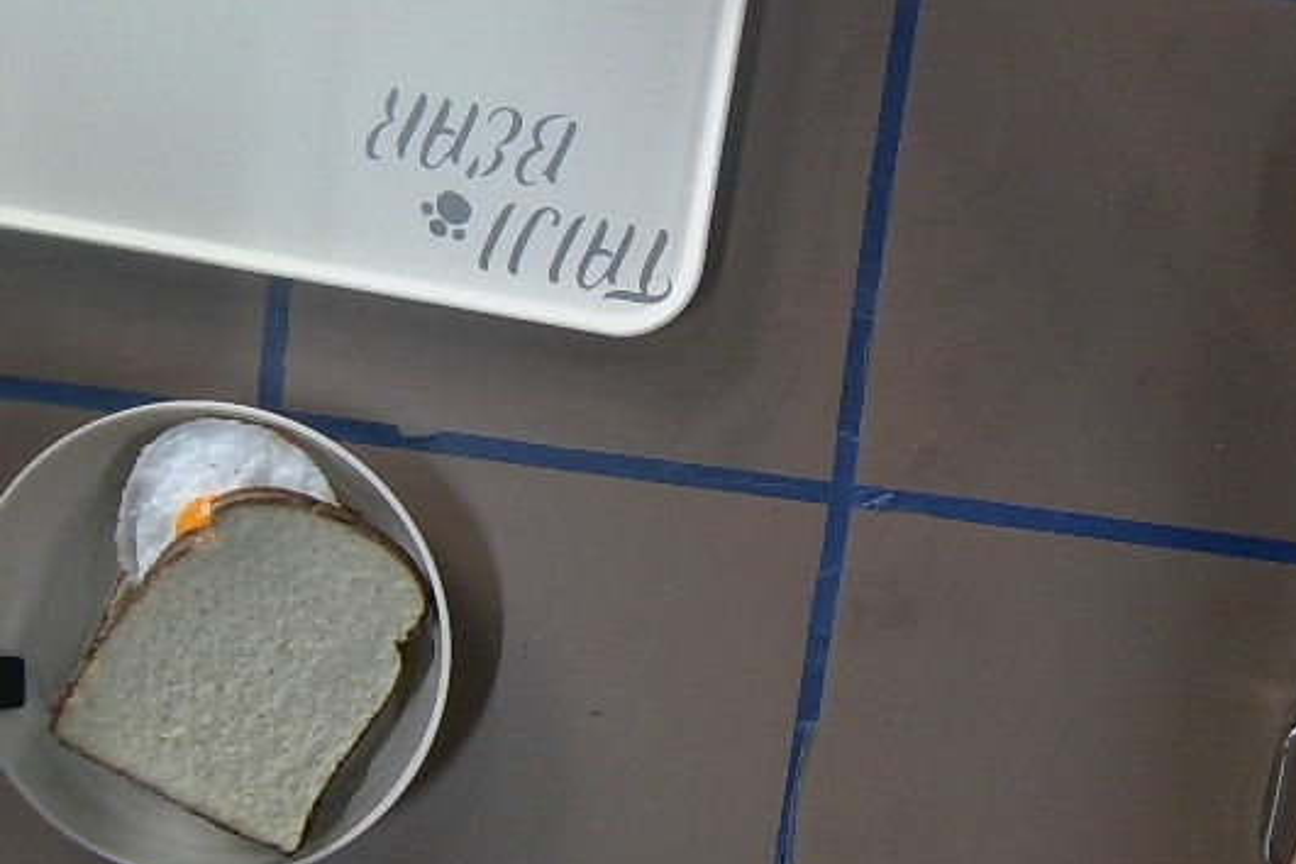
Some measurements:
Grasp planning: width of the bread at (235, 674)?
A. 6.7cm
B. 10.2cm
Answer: B. 10.2cm
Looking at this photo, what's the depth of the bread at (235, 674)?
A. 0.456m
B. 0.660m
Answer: A. 0.456m
